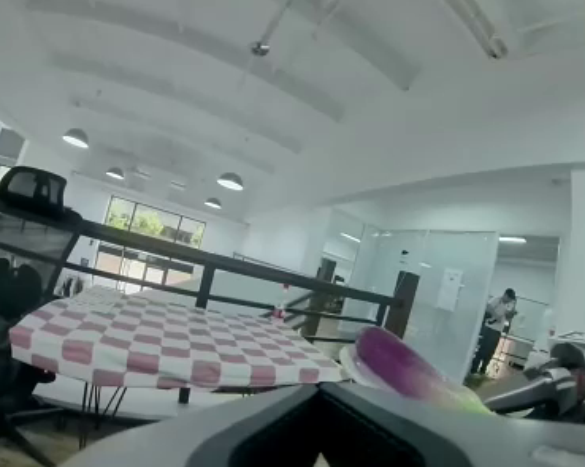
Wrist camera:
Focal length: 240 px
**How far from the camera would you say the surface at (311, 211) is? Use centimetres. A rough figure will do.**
It's about 458 cm away.

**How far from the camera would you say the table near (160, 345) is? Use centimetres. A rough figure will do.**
It's about 67 cm away.

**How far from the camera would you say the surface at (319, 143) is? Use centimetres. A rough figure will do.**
It's about 467 cm away.

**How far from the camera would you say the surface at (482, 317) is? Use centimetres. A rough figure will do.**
It's about 289 cm away.

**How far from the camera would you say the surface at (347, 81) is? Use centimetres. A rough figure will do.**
It's about 340 cm away.

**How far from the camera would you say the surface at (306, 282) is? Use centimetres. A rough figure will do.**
It's about 158 cm away.

